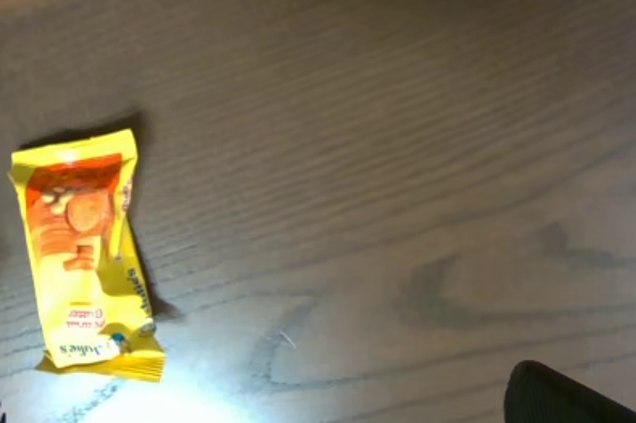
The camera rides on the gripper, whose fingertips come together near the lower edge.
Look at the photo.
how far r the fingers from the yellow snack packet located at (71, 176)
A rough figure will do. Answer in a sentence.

From the fingertips, the distance to the yellow snack packet located at (71, 176) comes to 0.18 m.

